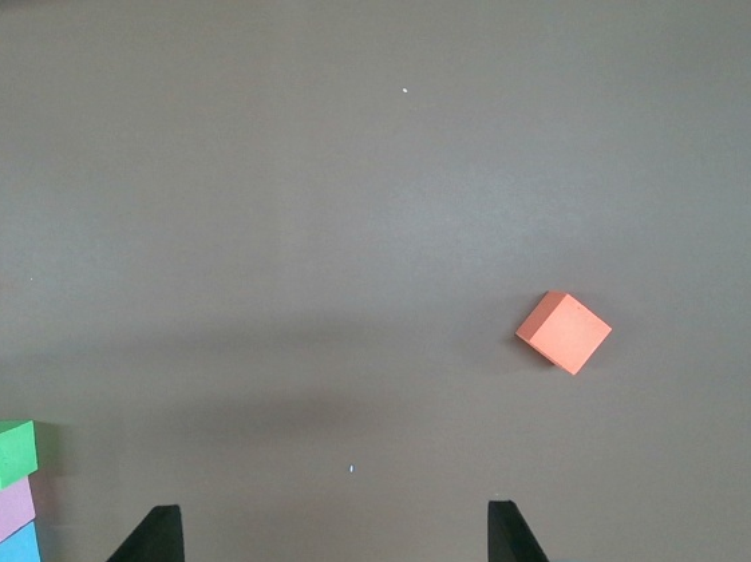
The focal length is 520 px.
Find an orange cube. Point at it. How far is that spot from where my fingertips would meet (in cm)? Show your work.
Where the fingertips would meet: at (335, 511), depth ≈ 16.4 cm
Orange cube: at (561, 328), depth ≈ 52.7 cm
Ahead = object depth - fingertip depth = 52.7 - 16.4 = 36.3 cm
Right of the fingertips ≈ 20.6 cm
Down from the fingertips ≈ -5.4 cm
Distance = √(ahead² + right² + down²) = √(36.3² + 20.6² + (-5.4)²) = 42.1 cm
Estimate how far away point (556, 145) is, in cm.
56.2
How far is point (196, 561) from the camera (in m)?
0.625
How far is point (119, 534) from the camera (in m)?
0.626
